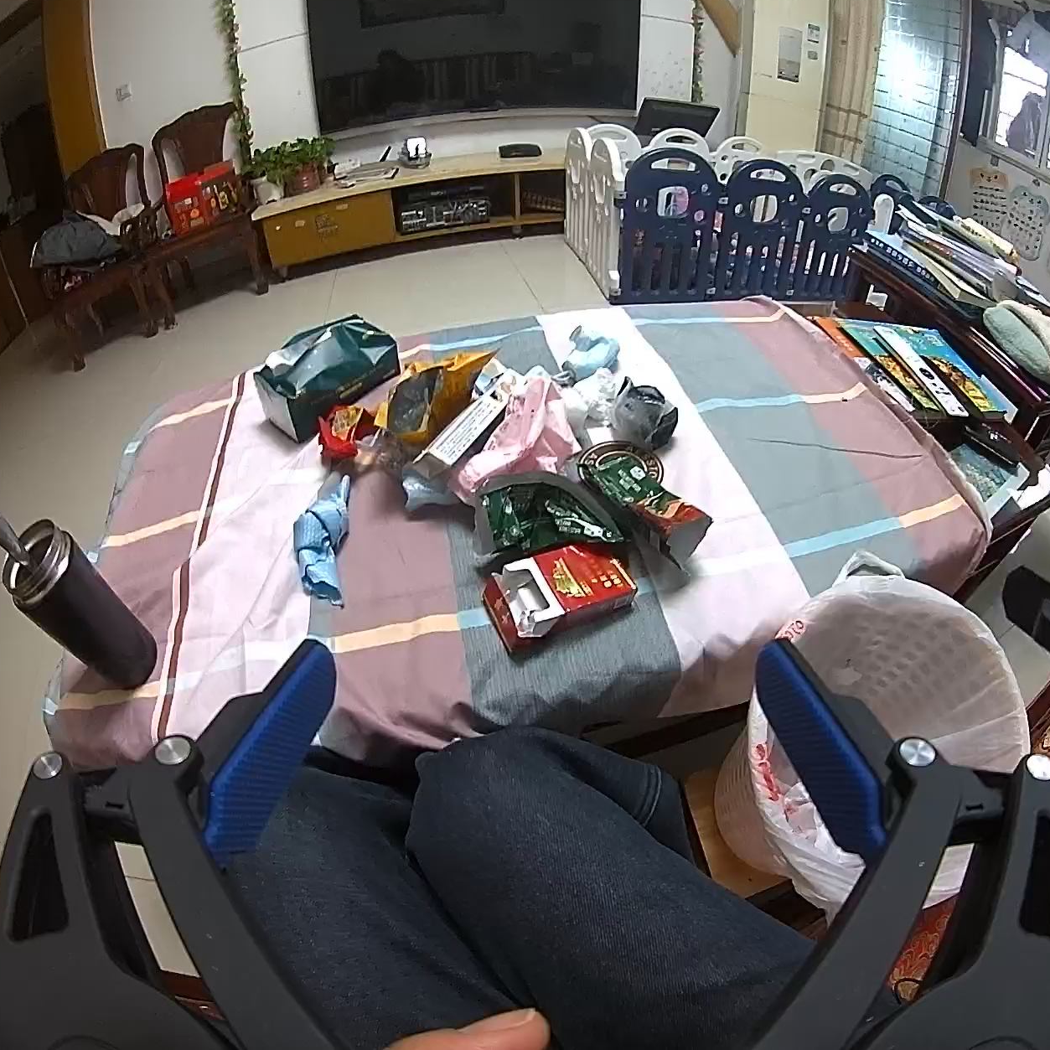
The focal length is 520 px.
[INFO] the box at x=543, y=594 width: 6.1 cm
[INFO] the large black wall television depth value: 183.4 cm
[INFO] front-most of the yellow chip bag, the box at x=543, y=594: the box
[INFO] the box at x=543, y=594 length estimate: 10.8 cm
